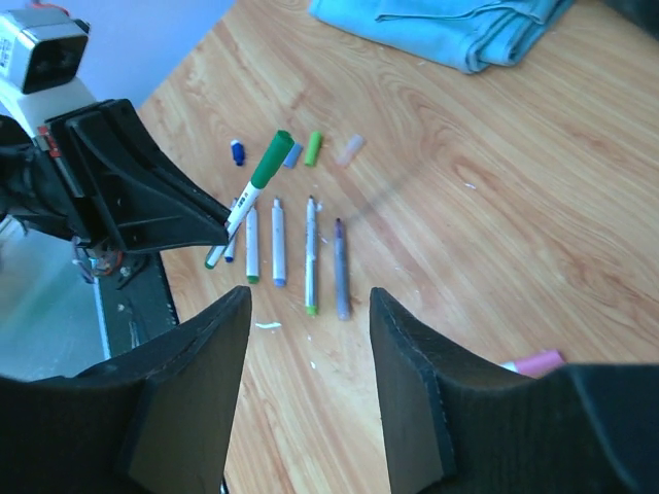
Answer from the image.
Operator: Work out how far the spot at pixel [153, 365] is from the camera's viewpoint. Answer in millimetres. Just the number.
Robot: 77
Operator: i need the depth for the spot at pixel [557, 269]
Answer in millimetres. Just the number.
Robot: 299
Operator: Need the closer of the spot at pixel [626, 199] and the spot at pixel [187, 410] to the camera.
Robot: spot at pixel [187, 410]
Operator: Which would the camera see as farther away: the spot at pixel [375, 128] or the spot at pixel [460, 461]?
Robot: spot at pixel [375, 128]
